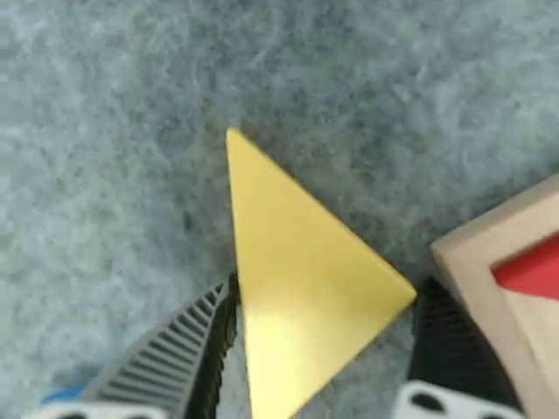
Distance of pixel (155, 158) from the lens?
about 12.1 centimetres
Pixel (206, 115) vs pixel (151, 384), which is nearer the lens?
pixel (151, 384)
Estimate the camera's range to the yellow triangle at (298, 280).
about 11.1 centimetres
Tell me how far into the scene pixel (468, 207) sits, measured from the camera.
about 12.1 centimetres
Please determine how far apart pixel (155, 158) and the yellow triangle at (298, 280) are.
about 5.7 centimetres
